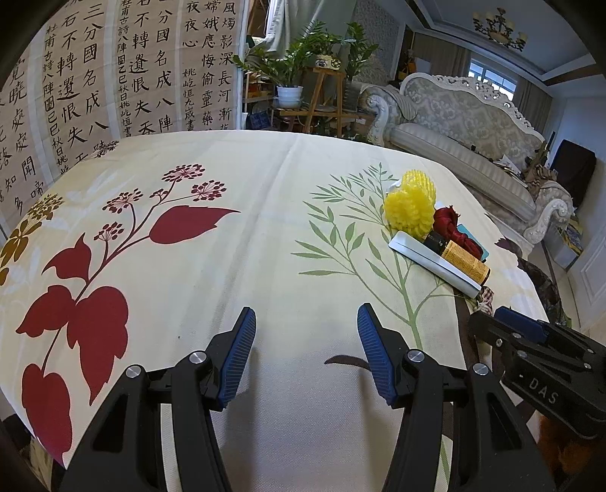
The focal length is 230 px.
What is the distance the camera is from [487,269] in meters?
0.162

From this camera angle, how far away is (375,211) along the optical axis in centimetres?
23.7

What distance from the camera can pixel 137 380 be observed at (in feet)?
0.185

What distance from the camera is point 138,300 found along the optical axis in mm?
129

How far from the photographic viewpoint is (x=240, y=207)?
0.695ft

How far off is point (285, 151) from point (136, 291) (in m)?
0.277

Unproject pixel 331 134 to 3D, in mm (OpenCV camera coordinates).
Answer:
(172, -806, 1404)

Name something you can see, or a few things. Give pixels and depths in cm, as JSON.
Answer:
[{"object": "desk", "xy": [227, 265], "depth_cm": 16.3}]

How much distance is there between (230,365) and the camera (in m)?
0.076

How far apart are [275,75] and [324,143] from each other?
1.118m

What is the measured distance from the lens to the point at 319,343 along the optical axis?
0.429 feet

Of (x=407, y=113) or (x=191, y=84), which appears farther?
(x=407, y=113)

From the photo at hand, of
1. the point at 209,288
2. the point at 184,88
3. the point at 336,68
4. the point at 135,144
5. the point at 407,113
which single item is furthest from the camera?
the point at 407,113

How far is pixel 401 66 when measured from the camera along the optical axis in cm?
330.6

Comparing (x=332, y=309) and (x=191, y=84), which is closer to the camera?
(x=332, y=309)

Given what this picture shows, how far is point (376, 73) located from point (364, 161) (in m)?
3.849

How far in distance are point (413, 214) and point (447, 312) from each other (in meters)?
0.091

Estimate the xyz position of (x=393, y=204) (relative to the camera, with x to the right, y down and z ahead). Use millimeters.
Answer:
(81, -46, 201)
